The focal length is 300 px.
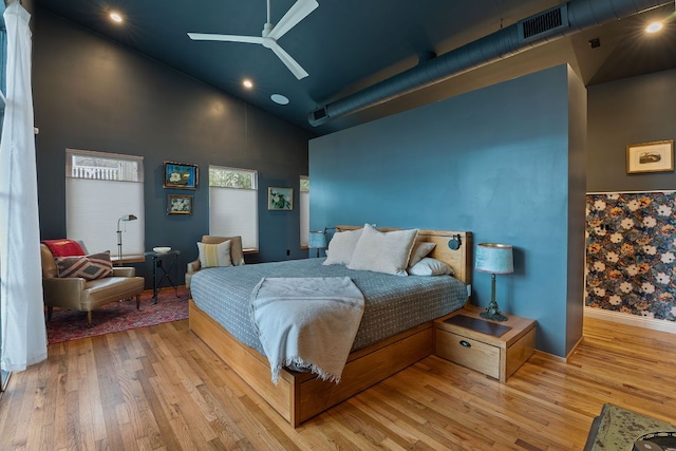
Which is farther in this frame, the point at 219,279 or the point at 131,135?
the point at 131,135

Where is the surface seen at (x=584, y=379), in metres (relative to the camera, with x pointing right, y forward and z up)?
(1.90, 2.30, -1.19)

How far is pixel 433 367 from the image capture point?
2516 mm

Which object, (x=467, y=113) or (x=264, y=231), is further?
(x=264, y=231)

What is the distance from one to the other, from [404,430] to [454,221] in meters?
2.20

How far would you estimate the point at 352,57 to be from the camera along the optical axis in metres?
3.93

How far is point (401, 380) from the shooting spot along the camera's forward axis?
2.30 metres

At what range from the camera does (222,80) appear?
17.3 ft

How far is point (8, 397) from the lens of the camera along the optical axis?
2049 mm

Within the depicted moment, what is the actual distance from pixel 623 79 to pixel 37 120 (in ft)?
24.6

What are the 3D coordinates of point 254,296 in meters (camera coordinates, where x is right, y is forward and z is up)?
(-0.60, 2.12, -0.50)

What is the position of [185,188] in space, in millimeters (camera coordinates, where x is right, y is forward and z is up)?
(-2672, 5238, 647)

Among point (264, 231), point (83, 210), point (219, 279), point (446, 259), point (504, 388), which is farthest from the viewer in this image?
point (264, 231)

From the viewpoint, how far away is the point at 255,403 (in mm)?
2006

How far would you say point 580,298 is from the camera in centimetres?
295

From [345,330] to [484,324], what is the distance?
1.43 m

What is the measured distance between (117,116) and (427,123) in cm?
461

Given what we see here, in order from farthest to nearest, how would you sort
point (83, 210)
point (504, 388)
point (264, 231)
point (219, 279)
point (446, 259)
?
point (264, 231) > point (83, 210) > point (446, 259) > point (219, 279) > point (504, 388)

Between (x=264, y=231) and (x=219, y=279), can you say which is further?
(x=264, y=231)

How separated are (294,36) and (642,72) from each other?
411 centimetres

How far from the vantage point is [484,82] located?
388 cm

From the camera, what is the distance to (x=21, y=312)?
7.29 feet

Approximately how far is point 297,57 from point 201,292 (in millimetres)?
3278
